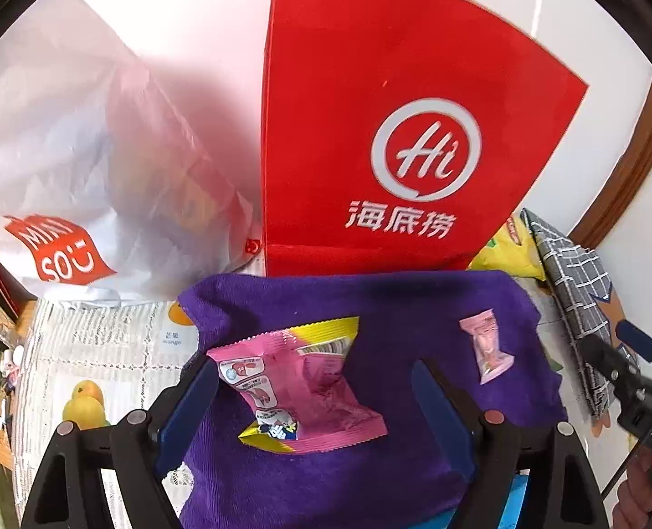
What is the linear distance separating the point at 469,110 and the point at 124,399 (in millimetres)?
342

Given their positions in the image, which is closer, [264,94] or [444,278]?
[264,94]

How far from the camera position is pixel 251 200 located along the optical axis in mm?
310

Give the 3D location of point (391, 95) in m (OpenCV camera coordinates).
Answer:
(0.040, -0.102, 0.144)

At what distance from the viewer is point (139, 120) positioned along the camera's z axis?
12.5 cm

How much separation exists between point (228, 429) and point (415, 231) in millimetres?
215

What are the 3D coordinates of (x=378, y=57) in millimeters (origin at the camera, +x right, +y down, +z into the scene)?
(30, -116, 123)

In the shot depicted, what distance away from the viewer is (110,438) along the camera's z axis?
0.050 meters

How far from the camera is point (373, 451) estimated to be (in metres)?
0.181

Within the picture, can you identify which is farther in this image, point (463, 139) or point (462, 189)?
point (462, 189)

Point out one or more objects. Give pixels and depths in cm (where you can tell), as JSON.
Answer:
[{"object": "fruit-printed cover", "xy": [91, 359], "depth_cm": 18.3}, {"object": "white plastic shopping bag", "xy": [74, 186]}, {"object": "purple towel", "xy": [365, 482], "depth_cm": 16.3}, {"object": "pink-and-yellow snack packet", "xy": [301, 391], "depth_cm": 15.1}]

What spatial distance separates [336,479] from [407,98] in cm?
26.4

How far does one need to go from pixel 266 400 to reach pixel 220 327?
6.8 cm

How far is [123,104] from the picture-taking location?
4.22 inches

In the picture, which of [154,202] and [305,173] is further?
[305,173]

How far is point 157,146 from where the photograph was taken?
5.77 inches

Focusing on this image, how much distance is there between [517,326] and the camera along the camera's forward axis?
26.1cm

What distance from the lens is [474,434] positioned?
61 millimetres
